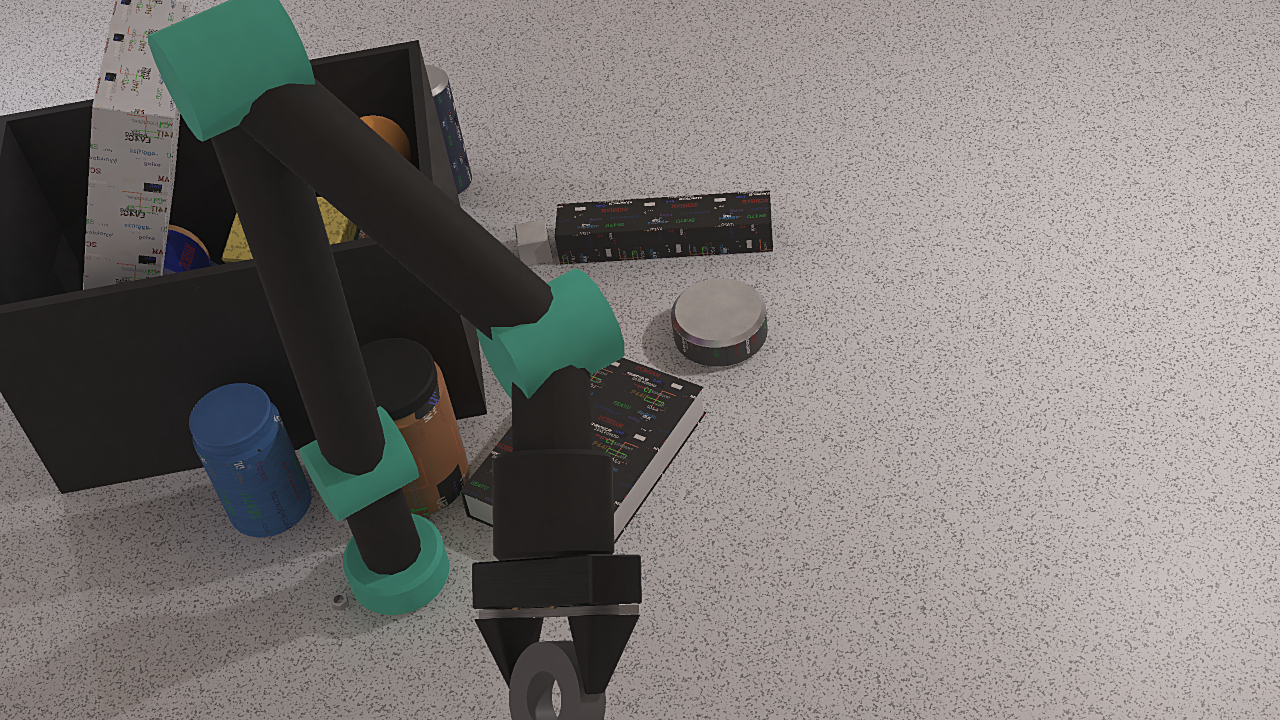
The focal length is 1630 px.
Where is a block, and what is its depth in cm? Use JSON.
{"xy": [533, 242], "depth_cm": 154.2}
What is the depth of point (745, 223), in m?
1.515
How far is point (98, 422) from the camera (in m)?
1.374
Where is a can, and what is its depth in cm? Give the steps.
Pixel: (719, 322)
Endpoints: (672, 326), (766, 319)
Apparent span = sqrt((766 - 672)^2 + (326 - 319)^2) = 94 px
True span ≈ 8.3 cm
Depth = focal length * true span / apparent span = 1630 * 8.3 / 94 = 143.9 cm
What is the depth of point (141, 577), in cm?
135.9
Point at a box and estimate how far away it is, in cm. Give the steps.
Pixel: (664, 227)
Endpoints: (555, 234), (771, 220)
Apparent span = sqrt((771 - 555)^2 + (234 - 220)^2) = 216 px
True span ≈ 20.4 cm
Depth = focal length * true span / apparent span = 1630 * 20.4 / 216 = 153.9 cm
